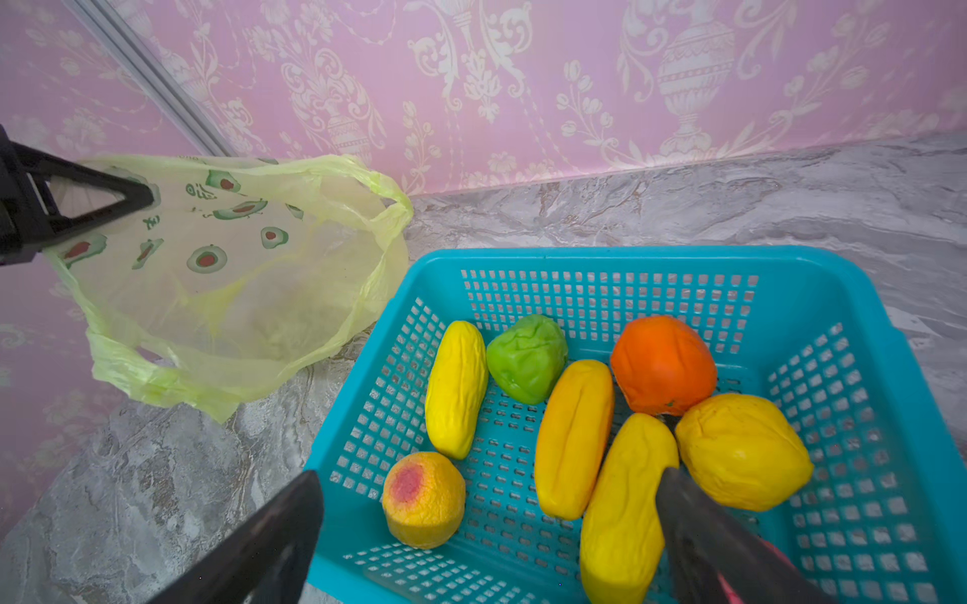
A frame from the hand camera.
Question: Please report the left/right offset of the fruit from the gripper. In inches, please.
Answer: 2.7 inches to the right

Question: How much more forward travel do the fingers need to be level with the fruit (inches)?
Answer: about 4.9 inches

